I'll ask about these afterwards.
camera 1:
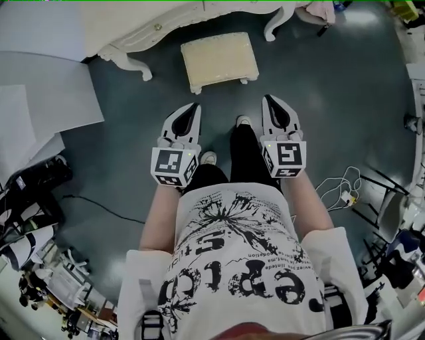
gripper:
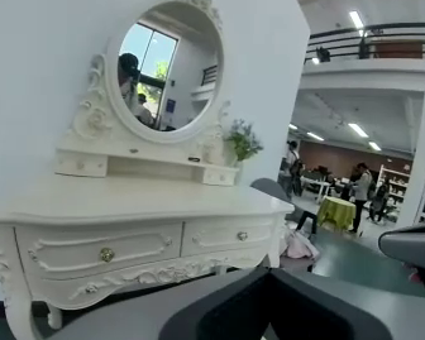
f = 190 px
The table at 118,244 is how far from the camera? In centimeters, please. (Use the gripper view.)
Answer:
~45.3cm
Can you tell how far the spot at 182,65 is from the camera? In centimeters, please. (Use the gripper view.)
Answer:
~87.6cm
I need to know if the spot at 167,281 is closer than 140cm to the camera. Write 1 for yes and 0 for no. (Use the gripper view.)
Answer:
1
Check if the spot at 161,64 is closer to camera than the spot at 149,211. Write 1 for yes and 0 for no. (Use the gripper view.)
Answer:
0
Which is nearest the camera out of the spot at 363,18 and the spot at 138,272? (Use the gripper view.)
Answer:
the spot at 138,272
